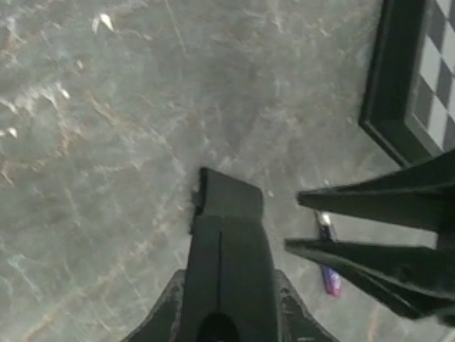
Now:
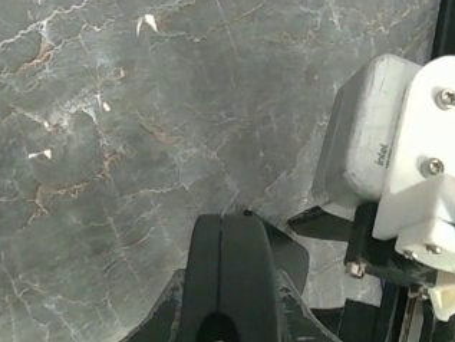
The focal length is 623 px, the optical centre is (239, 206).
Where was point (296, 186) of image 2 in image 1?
[239, 170]
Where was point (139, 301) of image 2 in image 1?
[93, 264]
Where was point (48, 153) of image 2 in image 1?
[13, 131]
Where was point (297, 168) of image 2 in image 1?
[240, 155]
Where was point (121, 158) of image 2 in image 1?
[78, 139]
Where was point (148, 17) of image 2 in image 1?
[104, 17]
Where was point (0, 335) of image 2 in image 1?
out of view
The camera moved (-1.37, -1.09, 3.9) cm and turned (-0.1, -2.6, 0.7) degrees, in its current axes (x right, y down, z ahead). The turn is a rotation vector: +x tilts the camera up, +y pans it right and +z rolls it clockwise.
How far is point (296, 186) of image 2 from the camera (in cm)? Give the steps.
Same point in image 1: (239, 170)
Lens distortion: small
Corrected for the turn = (239, 170) rotated by (0.1, 2.6, -0.7) degrees = (267, 169)
Shift in x = 267 - 296 = -29 px
Pixels from centre = 267 - 239 = 28 px
Depth = (focal length * move right - pixels from centre * move ahead) / shift = (623 * (-1.37) - 28 * 3.9) / (-29) = (-853.51 - 109.2) / (-29) = -962.71 / (-29) = 33.2 cm
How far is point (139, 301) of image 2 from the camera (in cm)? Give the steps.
Same point in image 1: (93, 264)
Lens distortion: small
Corrected for the turn = (93, 264) rotated by (0.1, 2.6, -0.7) degrees = (123, 264)
Shift in y = 264 - 301 = -37 px
Pixels from centre = 264 - 206 = 58 px
Depth = (focal length * move down - pixels from centre * move ahead) / shift = (623 * (-1.09) - 58 * 3.9) / (-37) = (-679.07 - 226.2) / (-37) = -905.27 / (-37) = 24.5 cm
